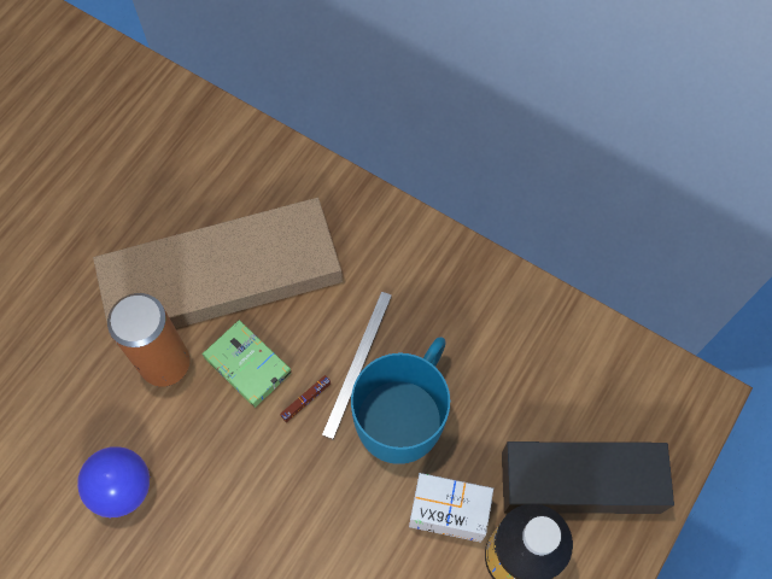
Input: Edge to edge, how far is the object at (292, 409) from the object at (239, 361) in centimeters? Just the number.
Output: 2.6
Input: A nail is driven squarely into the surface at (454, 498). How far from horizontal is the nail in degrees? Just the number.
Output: 90
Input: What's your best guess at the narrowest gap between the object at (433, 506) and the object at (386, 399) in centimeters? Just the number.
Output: 1.8
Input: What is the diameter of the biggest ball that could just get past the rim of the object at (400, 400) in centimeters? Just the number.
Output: 9.0
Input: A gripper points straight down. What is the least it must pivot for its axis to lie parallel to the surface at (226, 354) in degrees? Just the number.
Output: 90
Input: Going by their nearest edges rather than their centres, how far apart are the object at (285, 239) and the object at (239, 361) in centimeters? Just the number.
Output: 1.6
